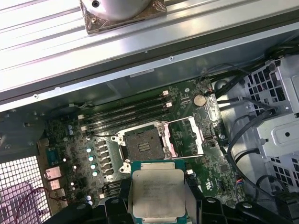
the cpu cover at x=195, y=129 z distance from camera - 0.321 m
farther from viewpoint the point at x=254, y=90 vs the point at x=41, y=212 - the point at x=254, y=90
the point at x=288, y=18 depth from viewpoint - 0.186 m
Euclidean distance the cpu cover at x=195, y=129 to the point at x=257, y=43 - 0.159 m
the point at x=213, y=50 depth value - 0.186 m
